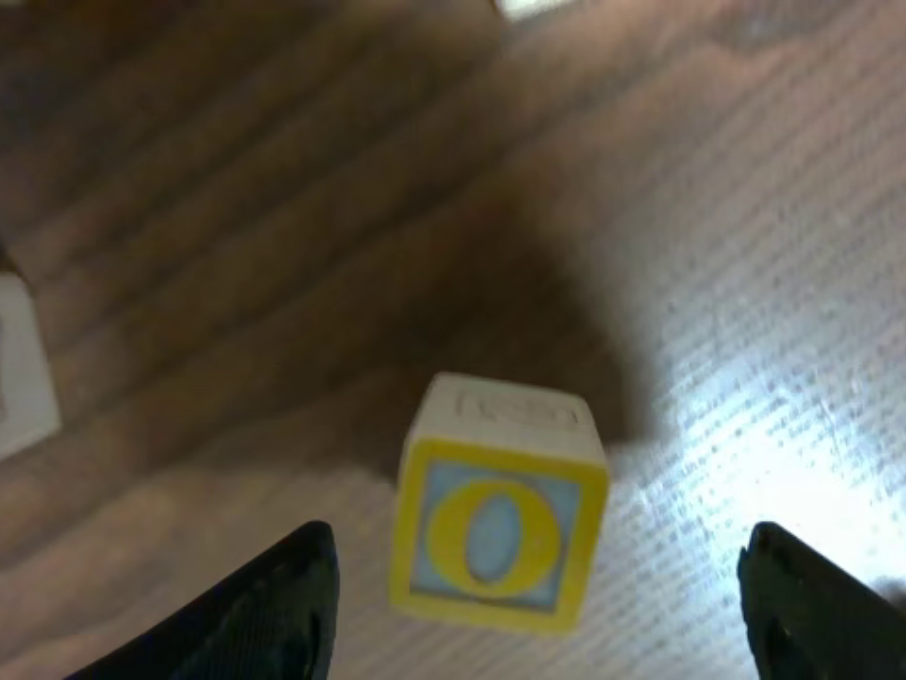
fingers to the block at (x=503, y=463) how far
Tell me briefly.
roughly 1.9 cm
